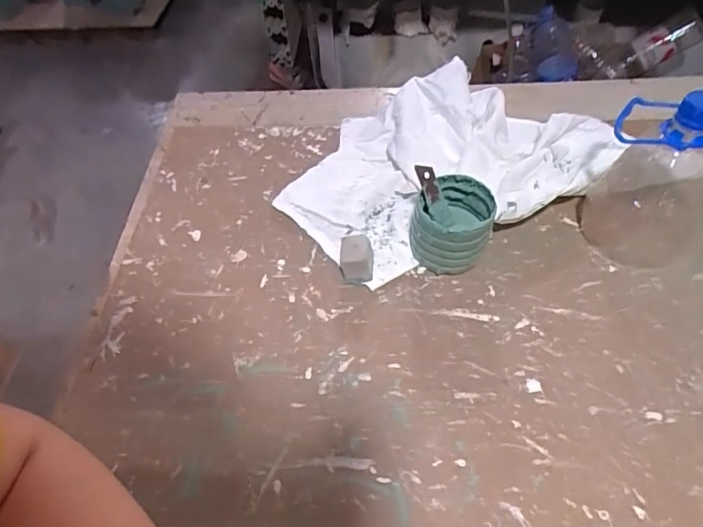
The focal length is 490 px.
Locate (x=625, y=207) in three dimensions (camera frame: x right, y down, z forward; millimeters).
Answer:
(260, -53, 463)

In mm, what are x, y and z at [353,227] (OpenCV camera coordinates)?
(2, -35, 471)

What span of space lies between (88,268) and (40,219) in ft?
1.360

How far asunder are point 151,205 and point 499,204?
0.360 m

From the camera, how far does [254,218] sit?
1.673 ft

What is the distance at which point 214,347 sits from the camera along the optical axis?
41.1 centimetres

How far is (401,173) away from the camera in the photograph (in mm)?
497

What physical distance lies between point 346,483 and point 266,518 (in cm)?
5.7

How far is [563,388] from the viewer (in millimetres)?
370

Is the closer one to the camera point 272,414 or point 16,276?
point 272,414

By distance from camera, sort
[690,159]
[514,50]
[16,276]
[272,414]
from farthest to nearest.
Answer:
1. [16,276]
2. [514,50]
3. [690,159]
4. [272,414]

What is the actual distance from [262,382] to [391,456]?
0.115 m

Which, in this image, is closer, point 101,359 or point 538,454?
point 538,454

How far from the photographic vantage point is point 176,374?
39.9 centimetres

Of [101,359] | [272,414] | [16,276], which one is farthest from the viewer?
[16,276]

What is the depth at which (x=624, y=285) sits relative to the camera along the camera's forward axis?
421mm

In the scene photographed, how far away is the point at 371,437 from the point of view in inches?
14.09

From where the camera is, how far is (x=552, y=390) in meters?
0.370

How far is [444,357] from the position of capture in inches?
15.43

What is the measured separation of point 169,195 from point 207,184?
4.3 cm

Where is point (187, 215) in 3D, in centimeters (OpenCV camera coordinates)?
(-17.2, -5.0, 51.6)

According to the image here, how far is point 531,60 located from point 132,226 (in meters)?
1.199

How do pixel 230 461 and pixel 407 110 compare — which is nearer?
pixel 230 461
